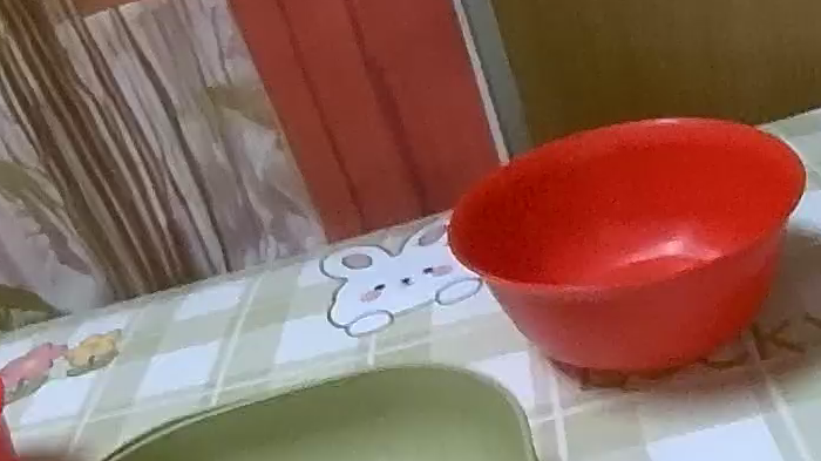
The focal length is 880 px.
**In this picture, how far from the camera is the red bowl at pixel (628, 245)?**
Looks like 33.4 cm.

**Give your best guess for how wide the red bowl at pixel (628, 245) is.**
I'd say 10.6 cm.

